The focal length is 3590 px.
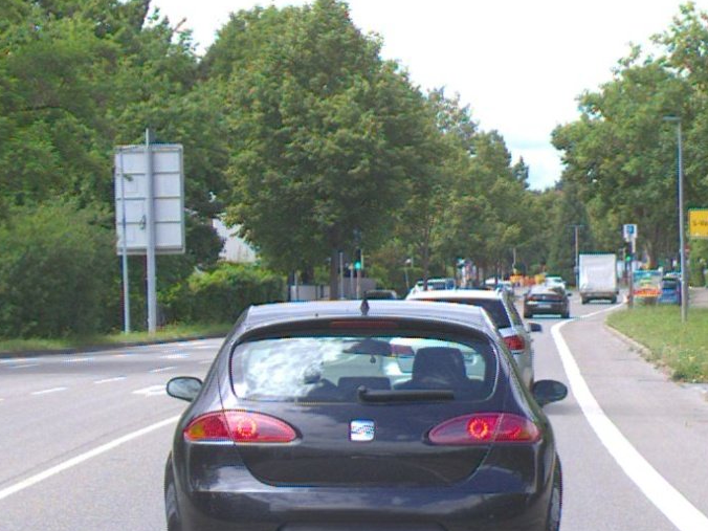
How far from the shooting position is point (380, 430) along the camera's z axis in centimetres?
1457

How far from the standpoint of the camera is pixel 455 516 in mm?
14493

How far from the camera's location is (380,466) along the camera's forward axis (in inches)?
573

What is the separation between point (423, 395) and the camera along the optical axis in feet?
51.1
